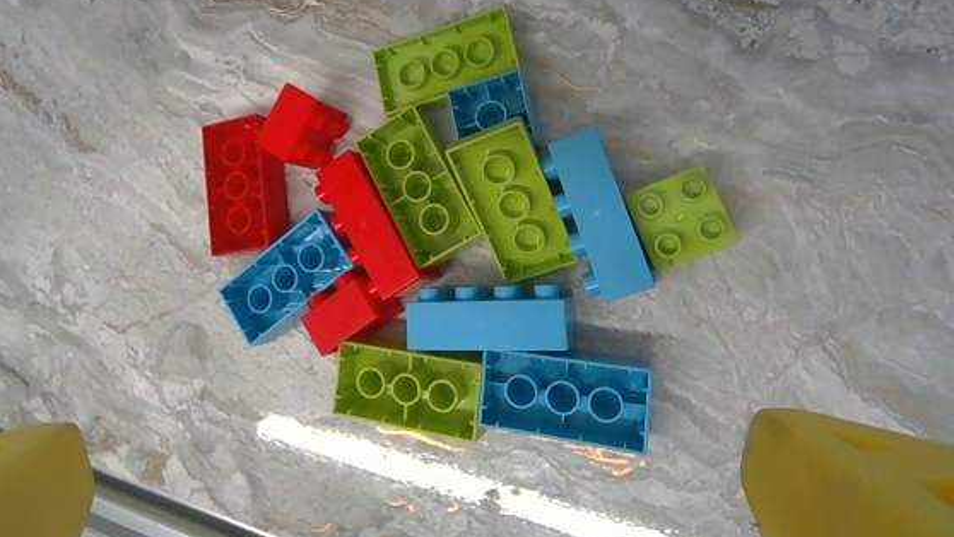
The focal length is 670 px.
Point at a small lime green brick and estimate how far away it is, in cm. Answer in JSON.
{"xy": [677, 212], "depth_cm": 25.0}
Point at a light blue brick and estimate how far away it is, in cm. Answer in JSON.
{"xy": [465, 318], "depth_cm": 26.1}
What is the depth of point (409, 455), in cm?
29.6
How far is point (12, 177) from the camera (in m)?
0.39
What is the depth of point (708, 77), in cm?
26.8
